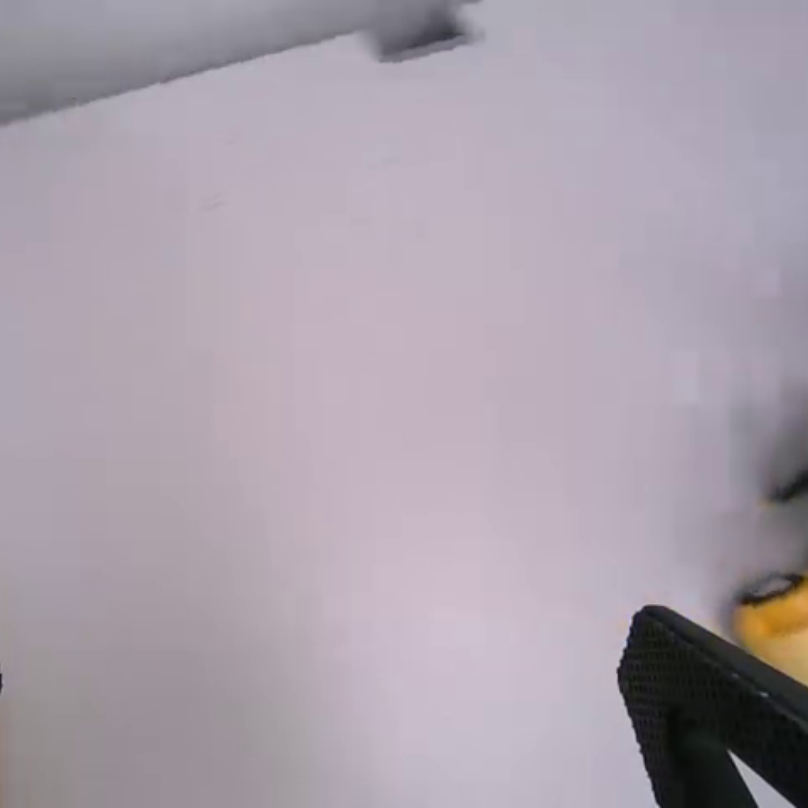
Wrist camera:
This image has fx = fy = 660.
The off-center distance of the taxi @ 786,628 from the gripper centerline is 20 cm right.
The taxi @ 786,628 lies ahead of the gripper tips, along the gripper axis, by 13 cm.
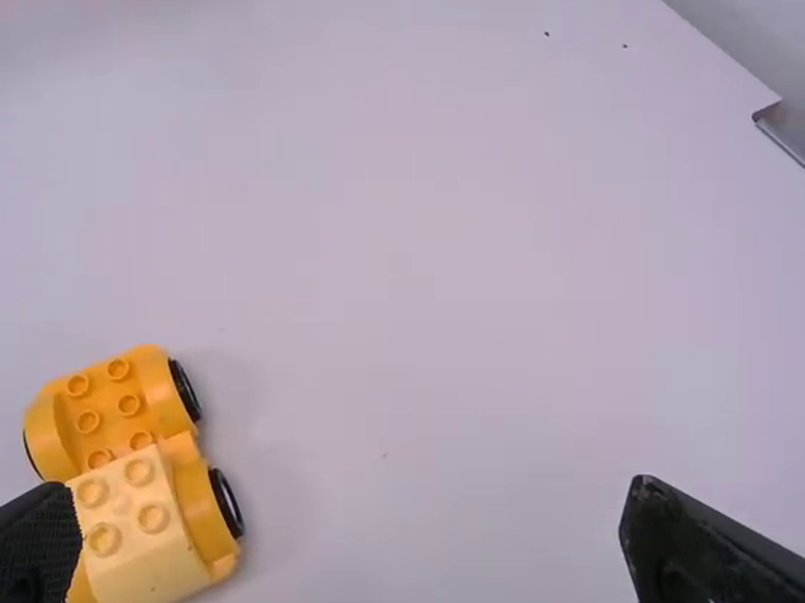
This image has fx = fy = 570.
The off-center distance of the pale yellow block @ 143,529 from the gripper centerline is 6 cm left.
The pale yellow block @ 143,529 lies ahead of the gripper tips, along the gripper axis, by 6 cm.
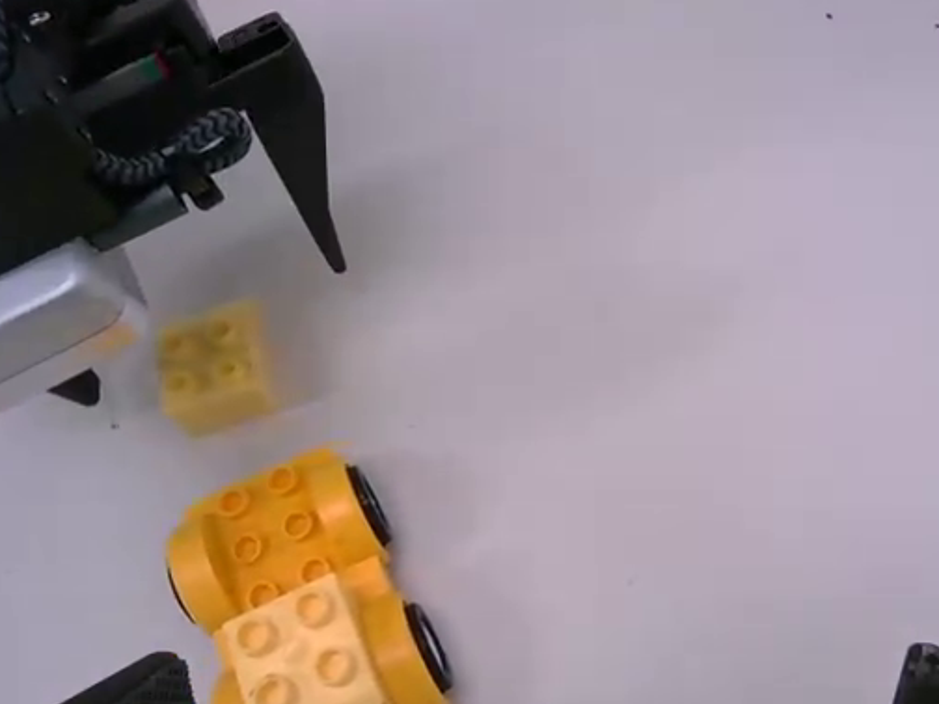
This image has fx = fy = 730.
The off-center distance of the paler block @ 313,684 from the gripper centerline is 6 cm left.
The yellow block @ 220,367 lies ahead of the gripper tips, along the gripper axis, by 16 cm.
